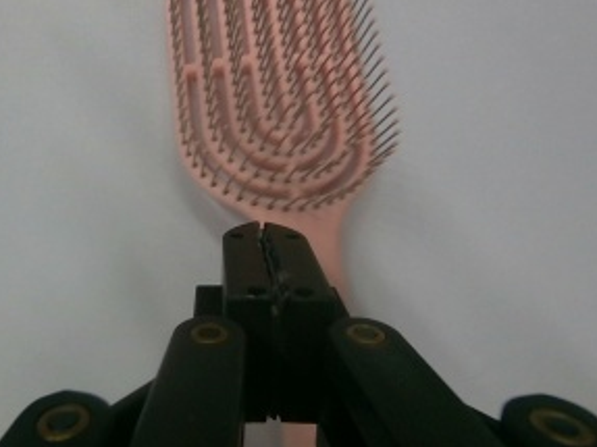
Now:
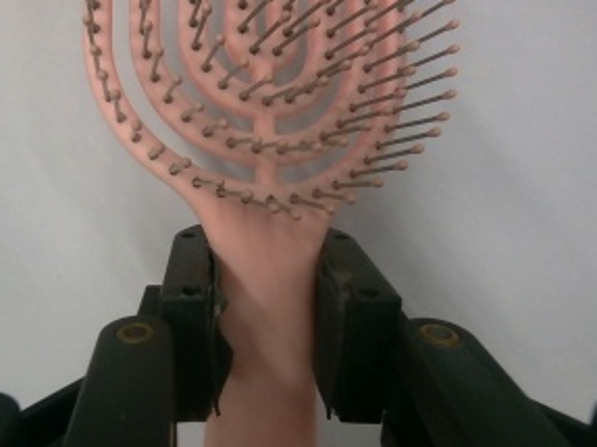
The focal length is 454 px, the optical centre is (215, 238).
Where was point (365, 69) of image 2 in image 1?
moved
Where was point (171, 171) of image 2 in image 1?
moved
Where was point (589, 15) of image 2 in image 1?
out of view
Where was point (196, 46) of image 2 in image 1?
moved
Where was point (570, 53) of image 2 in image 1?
out of view
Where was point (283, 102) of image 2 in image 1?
moved
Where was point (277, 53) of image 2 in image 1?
moved
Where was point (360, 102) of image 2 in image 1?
moved
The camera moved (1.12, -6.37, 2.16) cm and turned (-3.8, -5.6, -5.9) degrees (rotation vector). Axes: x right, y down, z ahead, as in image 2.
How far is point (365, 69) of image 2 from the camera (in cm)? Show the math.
In image 1: it moved, so can't triangulate
Depth ≈ 8.0 cm
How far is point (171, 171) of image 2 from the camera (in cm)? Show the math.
In image 1: it moved, so can't triangulate
Depth ≈ 8.1 cm
